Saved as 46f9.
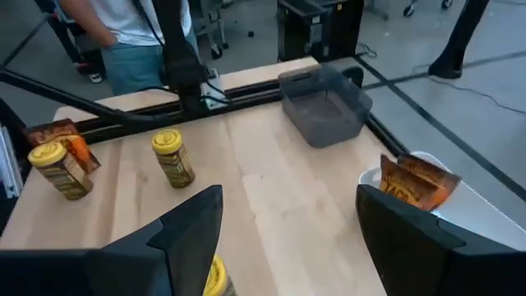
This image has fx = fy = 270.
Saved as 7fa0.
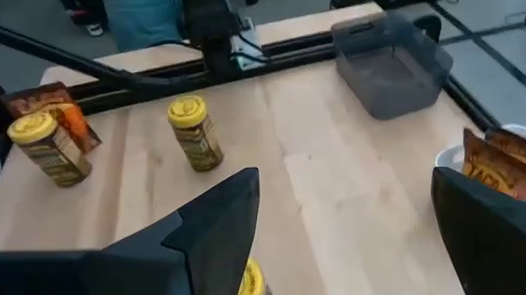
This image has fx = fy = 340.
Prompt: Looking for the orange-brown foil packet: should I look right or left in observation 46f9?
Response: left

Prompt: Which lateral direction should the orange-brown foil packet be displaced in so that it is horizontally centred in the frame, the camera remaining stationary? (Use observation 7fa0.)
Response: right

